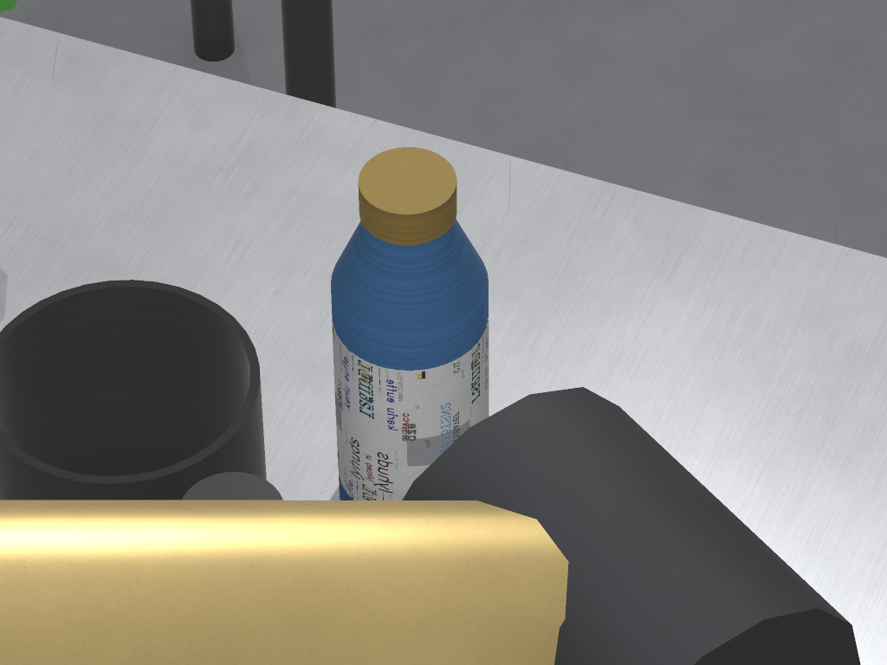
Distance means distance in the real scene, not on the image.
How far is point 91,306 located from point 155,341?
0.025 metres

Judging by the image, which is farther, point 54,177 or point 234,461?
point 54,177

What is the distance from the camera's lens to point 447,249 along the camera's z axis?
1193 millimetres

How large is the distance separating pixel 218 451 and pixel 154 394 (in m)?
0.087

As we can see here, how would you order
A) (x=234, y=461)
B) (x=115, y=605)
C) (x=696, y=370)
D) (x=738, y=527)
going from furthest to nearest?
1. (x=696, y=370)
2. (x=234, y=461)
3. (x=738, y=527)
4. (x=115, y=605)

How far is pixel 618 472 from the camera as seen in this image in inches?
35.52

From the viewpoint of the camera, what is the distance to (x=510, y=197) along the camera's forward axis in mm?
1386

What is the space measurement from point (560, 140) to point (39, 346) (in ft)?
4.542

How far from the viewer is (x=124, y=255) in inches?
53.84

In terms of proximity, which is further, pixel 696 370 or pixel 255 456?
pixel 696 370

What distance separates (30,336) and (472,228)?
0.710ft

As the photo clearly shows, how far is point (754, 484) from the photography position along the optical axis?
4.228 ft

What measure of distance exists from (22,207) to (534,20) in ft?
4.302

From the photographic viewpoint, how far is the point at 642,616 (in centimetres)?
87.2

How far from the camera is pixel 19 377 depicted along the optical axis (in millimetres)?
1219

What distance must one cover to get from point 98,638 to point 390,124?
1.973 feet

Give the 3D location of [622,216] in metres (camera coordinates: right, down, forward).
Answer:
(0.063, -0.041, 1.379)

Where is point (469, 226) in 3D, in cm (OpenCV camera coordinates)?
(0.9, -3.7, 137.6)

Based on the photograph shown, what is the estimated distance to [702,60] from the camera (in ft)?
8.654

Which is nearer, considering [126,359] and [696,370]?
[126,359]

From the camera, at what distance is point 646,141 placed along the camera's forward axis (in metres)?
2.581

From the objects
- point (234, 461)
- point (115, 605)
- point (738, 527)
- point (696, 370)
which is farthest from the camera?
point (696, 370)

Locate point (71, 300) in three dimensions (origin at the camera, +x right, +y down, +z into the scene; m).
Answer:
(-0.116, -0.010, 1.216)
